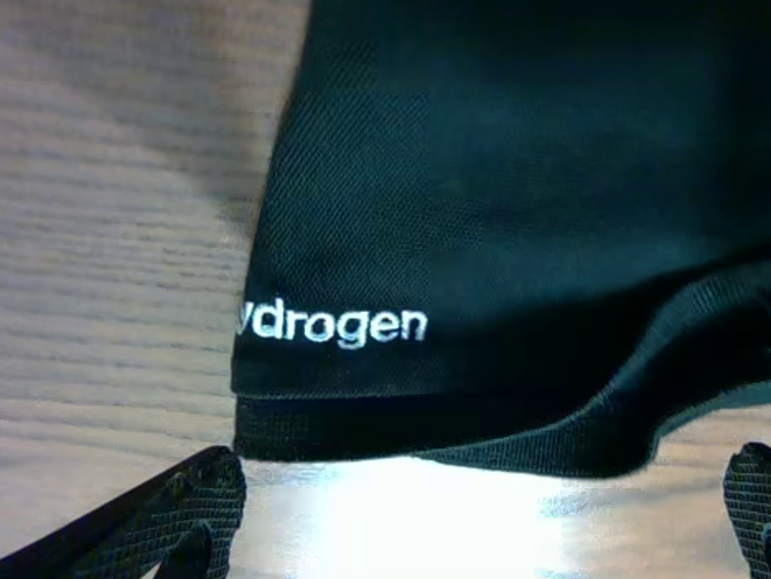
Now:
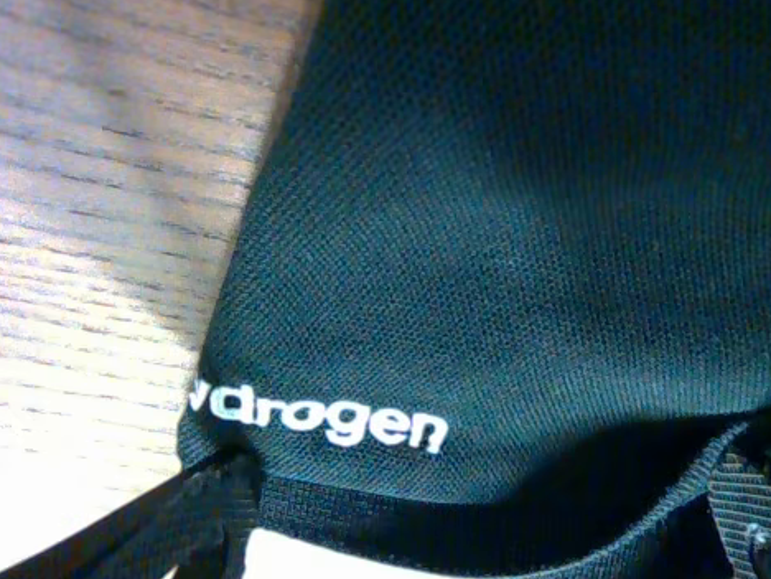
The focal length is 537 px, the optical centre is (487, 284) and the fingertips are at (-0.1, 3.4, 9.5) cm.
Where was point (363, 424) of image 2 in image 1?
[364, 330]
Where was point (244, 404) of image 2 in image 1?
[277, 320]
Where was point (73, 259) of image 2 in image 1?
[154, 229]
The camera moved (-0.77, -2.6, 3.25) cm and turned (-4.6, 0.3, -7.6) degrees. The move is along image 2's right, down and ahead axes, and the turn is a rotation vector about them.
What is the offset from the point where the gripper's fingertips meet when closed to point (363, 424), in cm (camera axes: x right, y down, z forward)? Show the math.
Match in image 1: (364, 330)
Lens distortion: small
Without the rotation = (364, 330) rotated by (4.6, -0.3, 7.6) degrees = (359, 270)
Disparity in y = 270 - 424 = -154 px
Pixels from centre = 270 - 284 = -14 px
Depth = (focal length · move down - pixels from centre · move ahead) / disparity = (537 · (-2.6) - (-14) · 3.25) / (-154) = (-1396.2 - (-45.5)) / (-154) = -1350.7 / (-154) = 8.8 cm
Right of the camera = (x - centre x) · depth / focal length = (363 - 487) · 8.8 / 537 = -2.0 cm
Down from the camera = (y - centre y) · depth / focal length = (424 - 284) · 8.8 / 537 = 2.3 cm
Offset = (right, down, depth) - fingertips = (-2.0, 2.3, 8.8) - (-0.1, 3.4, 9.5) = (-1.9, -1.1, -0.7) cm
Is that point where the fingertips would close? maybe
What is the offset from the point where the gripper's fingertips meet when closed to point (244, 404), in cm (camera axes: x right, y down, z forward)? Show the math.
Match in image 1: (277, 320)
Lens distortion: small
Without the rotation = (277, 320) rotated by (4.6, -0.3, 7.6) degrees = (274, 249)
Disparity in y = 249 - 404 = -155 px
Pixels from centre = 249 - 284 = -35 px
Depth = (focal length · move down - pixels from centre · move ahead) / disparity = (537 · (-2.6) - (-35) · 3.25) / (-155) = (-1396.2 - (-113.75)) / (-155) = -1282.45 / (-155) = 8.3 cm
Right of the camera = (x - centre x) · depth / focal length = (244 - 487) · 8.3 / 537 = -3.8 cm
Down from the camera = (y - centre y) · depth / focal length = (404 - 284) · 8.3 / 537 = 1.9 cm
Offset = (right, down, depth) - fingertips = (-3.8, 1.9, 8.3) - (-0.1, 3.4, 9.5) = (-3.7, -1.5, -1.2) cm
Is that point where the fingertips would close? no
